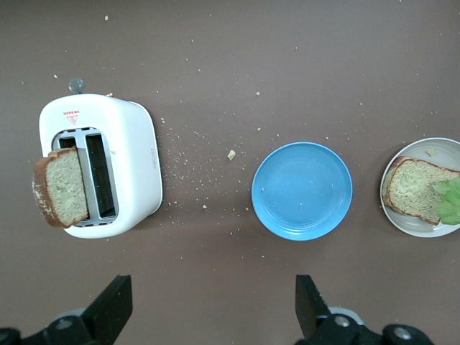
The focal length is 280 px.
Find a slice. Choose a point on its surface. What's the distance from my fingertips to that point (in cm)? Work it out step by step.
Where the fingertips would meet: at (215, 280), depth ≈ 16.4 cm
Slice: at (58, 187), depth ≈ 37.1 cm
Ahead = object depth − fingertip depth = 37.1 − 16.4 = 20.7 cm
Right of the fingertips ≈ -22.3 cm
Down from the fingertips ≈ -4.7 cm
Total distance = √(ahead² + right² + down²) = √(20.7² + (-22.3)² + (-4.7)²) = 30.8 cm
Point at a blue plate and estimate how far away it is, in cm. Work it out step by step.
Pixel: (302, 188)
Edges: (251, 191), (351, 191)
Size in the image = 351 − 251 = 100 px
Actual size ≈ 19.7 cm
Depth = focal length × actual size / size in the image = 280 × 19.7 / 100 = 55.2 cm
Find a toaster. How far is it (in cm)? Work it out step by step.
Pixel: (111, 131)
Edges: (89, 94), (116, 234)
Size in the image = √((116 − 89)² + (234 − 94)²) = 143 px
Actual size ≈ 21.2 cm
Depth = focal length × actual size / size in the image = 280 × 21.2 / 143 = 41.5 cm
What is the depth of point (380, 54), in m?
0.53
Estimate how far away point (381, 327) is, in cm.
60.4
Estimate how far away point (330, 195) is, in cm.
56.0
